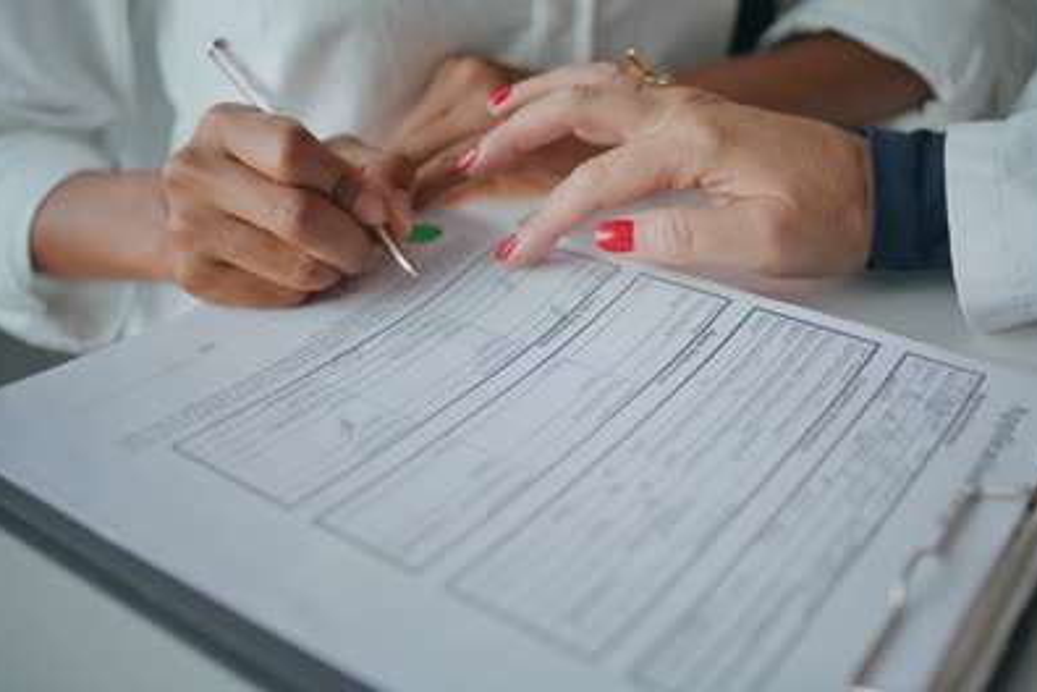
Input: Does the navy blue cuff lie farther from the camera than the surface at (333, 74)?
Output: No.
Input: Out of the silver pen @ (268, 106) and the surface at (221, 507), which is closer in?
Output: It's the surface at (221, 507).
Input: Looking at this photo, what's the depth of the surface at (590, 357)? A rough figure will do.
Output: The camera is 0.37 m from the surface at (590, 357).
Input: For this image, determine the depth of the surface at (90, 373). A rough figure will do.
Output: 0.37 m.
Input: How far are the navy blue cuff @ (909, 200) and the surface at (590, 357) from each other? A rough figure will do.
Output: I'd say 0.16 m.
Input: How far is the surface at (90, 373) away from the silver pen @ (268, 106)? A rough figure will do.
Output: It's about 0.15 m.
